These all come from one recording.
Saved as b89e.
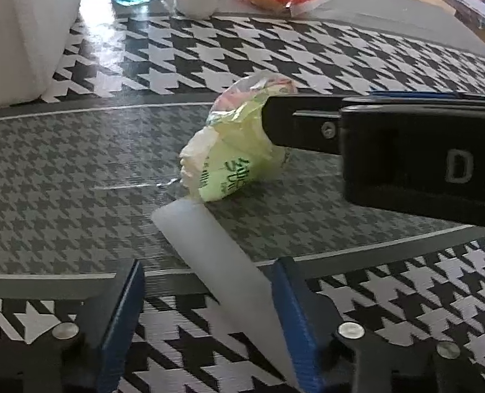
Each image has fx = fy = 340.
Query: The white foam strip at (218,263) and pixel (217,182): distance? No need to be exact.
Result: 32 millimetres
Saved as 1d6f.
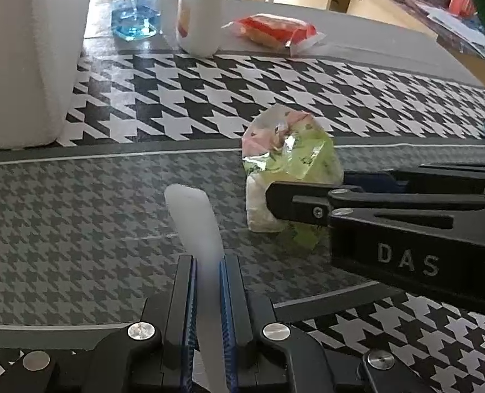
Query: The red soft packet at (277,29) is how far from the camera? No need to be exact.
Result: 305 millimetres
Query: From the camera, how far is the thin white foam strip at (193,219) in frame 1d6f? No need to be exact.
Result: 134 millimetres
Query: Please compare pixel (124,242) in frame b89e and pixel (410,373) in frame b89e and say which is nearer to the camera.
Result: Pixel (410,373) in frame b89e
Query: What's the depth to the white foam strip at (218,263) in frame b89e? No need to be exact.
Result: 133 millimetres
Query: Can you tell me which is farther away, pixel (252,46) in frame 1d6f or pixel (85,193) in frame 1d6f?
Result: Pixel (252,46) in frame 1d6f
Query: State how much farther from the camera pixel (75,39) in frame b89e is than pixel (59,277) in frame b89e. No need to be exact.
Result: 104 millimetres
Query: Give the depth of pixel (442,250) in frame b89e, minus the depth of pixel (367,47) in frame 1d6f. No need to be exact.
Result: -223 millimetres
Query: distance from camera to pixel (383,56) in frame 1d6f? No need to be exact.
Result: 382 millimetres
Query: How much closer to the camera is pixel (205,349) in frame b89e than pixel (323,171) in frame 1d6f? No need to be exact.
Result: 52 millimetres
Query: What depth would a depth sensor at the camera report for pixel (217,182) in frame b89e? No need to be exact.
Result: 135 millimetres
